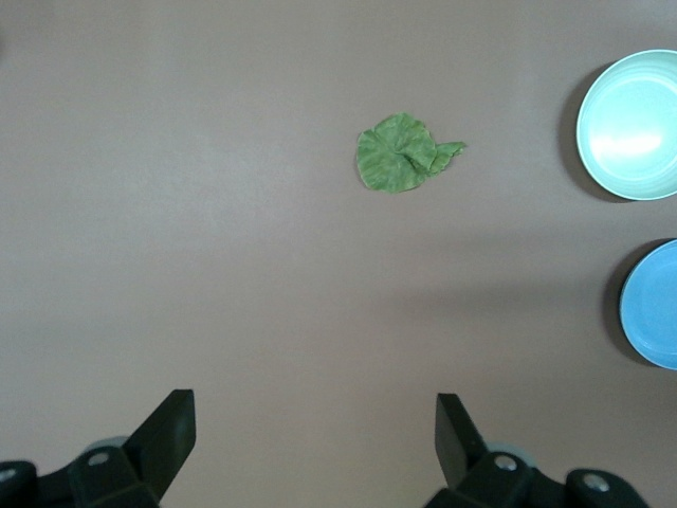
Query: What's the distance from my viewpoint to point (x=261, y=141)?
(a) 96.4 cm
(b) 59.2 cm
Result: (b)
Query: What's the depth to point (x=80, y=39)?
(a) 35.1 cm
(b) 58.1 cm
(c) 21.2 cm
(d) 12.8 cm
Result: (b)
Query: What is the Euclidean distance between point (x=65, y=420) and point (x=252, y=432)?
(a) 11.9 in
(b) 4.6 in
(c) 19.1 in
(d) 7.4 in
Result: (a)
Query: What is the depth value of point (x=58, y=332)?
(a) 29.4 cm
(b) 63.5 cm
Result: (b)
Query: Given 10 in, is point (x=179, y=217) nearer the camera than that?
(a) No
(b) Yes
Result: (a)
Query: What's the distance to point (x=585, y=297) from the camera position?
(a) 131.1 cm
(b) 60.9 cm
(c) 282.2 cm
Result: (b)
